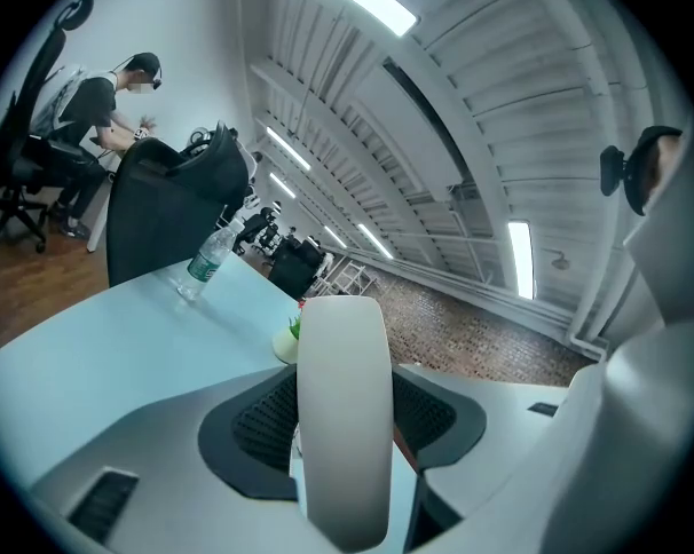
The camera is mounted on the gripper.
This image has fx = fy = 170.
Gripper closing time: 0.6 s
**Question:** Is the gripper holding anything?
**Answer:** I can't see anything clearly held, as the white part in front hides the space between the fingers.

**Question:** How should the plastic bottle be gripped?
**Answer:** Gently, around the middle, keeping it upright.

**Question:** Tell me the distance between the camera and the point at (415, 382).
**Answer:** 7.7 cm.

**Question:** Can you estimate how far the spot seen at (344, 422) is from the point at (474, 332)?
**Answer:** 349.0 cm.

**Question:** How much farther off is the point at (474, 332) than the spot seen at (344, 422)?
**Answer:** 249.5 cm.

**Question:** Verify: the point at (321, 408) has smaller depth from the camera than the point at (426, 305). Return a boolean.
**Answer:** True

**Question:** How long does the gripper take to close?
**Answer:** The gripper takes 0.6 s to close.

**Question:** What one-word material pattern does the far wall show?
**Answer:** Brick

